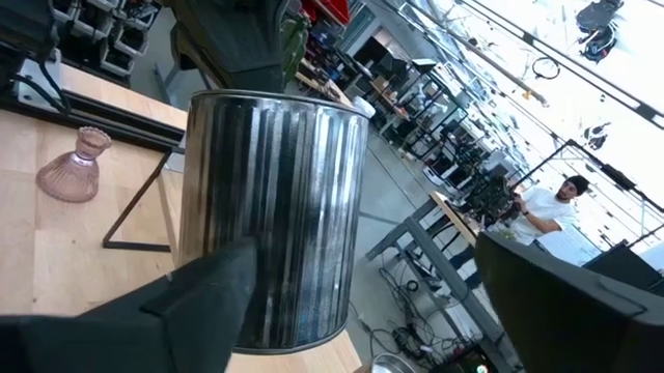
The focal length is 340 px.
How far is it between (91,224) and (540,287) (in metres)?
0.524

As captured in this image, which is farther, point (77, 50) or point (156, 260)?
point (77, 50)

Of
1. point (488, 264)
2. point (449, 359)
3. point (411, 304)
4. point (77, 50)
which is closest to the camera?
point (488, 264)

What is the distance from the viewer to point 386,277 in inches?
116.13

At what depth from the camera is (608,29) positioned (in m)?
3.366

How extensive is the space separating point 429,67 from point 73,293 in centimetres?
553.5

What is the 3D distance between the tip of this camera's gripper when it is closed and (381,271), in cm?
294.6

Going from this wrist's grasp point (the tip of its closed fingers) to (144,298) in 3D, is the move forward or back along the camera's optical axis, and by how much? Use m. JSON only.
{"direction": "back", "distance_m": 0.046}

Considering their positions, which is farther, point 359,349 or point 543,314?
point 359,349

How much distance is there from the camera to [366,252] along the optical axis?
3.028 metres

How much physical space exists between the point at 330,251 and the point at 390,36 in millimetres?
5820

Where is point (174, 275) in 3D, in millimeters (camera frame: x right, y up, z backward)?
(-35, -19, -73)

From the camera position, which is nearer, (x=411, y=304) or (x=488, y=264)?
(x=488, y=264)

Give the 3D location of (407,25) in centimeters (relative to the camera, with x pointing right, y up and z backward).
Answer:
(115.6, 257.1, -524.2)

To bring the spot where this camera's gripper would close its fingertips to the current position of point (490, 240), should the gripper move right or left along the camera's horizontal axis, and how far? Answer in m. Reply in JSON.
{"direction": "right", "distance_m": 0.035}

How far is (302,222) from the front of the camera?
0.114 meters

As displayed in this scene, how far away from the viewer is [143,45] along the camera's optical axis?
202.4 centimetres

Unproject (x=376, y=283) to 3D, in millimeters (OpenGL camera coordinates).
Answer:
(345, -779, -2735)

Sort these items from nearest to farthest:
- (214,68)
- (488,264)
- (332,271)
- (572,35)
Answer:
(488,264)
(332,271)
(214,68)
(572,35)

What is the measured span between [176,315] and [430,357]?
2714 millimetres

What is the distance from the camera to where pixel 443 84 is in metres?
5.224

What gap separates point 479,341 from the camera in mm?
2133

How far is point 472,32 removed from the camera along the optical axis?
15.997 feet

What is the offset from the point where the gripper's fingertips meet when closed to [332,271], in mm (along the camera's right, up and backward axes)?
(-11, -12, -14)

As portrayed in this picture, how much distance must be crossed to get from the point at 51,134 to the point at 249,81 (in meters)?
0.510

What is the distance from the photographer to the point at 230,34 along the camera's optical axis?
16.4 centimetres

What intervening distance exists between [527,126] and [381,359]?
3885mm
